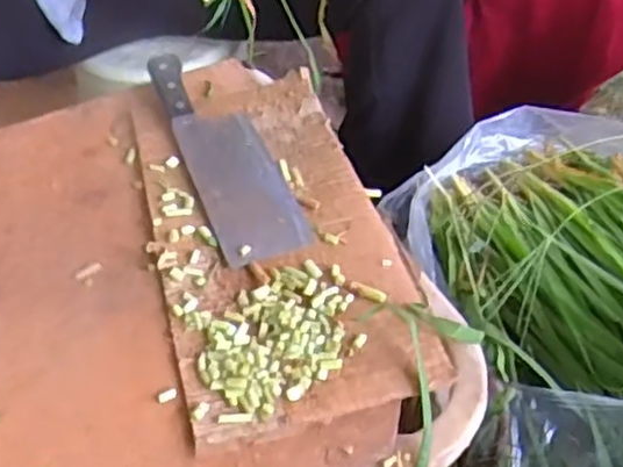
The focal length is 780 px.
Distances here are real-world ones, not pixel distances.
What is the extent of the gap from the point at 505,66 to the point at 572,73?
125 millimetres

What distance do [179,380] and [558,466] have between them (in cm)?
26.4

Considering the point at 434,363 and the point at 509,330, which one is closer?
the point at 434,363

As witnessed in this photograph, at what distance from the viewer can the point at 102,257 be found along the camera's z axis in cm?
60.0

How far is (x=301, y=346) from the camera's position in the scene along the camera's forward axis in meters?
0.523

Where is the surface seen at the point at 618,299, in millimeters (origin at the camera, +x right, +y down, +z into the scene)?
(234, 50, 595)

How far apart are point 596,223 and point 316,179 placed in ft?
0.771

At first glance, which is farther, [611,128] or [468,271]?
[611,128]

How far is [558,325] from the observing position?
588 mm

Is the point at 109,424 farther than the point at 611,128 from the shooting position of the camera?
No

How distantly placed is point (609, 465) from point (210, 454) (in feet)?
0.866

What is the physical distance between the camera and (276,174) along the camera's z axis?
64.2cm

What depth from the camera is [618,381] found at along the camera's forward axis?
541mm

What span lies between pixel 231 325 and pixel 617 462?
27.4 cm

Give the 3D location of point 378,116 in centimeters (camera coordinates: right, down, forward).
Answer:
(7.5, -13.1, 87.4)

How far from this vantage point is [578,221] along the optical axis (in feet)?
2.123

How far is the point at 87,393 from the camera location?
20.31 inches

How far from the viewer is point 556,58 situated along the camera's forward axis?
0.934 m

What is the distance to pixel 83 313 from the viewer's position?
1.848 ft

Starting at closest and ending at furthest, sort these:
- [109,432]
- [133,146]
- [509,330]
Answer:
[109,432], [509,330], [133,146]

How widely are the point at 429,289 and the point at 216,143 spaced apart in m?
0.222

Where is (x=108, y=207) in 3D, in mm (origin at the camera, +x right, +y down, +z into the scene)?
(-167, -22, 642)

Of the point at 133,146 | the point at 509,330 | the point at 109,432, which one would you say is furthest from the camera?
the point at 133,146
